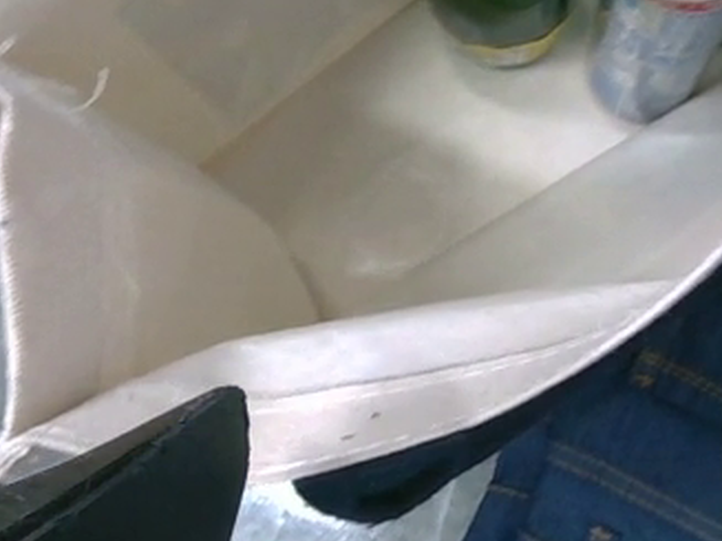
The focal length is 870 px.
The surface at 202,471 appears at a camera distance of 13.2 cm.
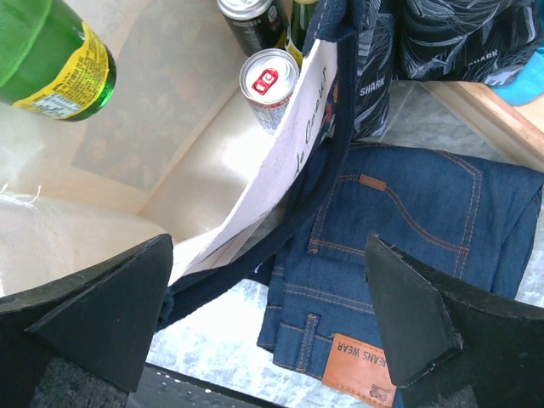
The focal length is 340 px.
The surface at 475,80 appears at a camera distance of 33.3 cm.
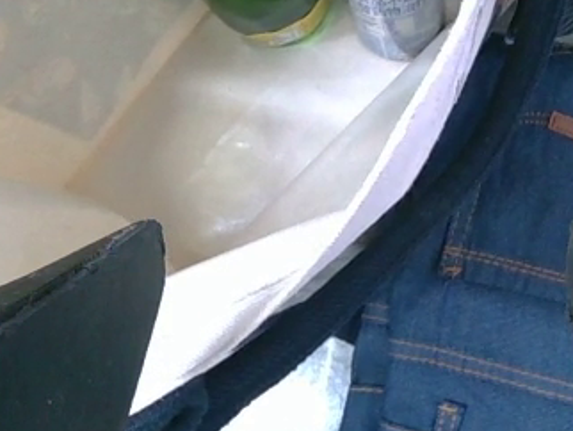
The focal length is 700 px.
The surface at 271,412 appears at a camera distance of 39.6 cm.
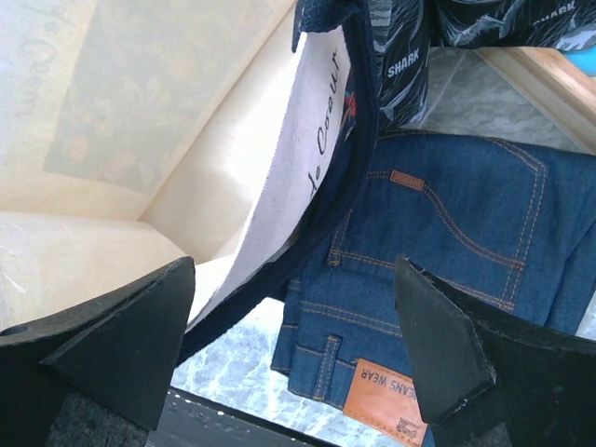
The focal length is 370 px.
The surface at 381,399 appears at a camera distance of 31.0 cm.
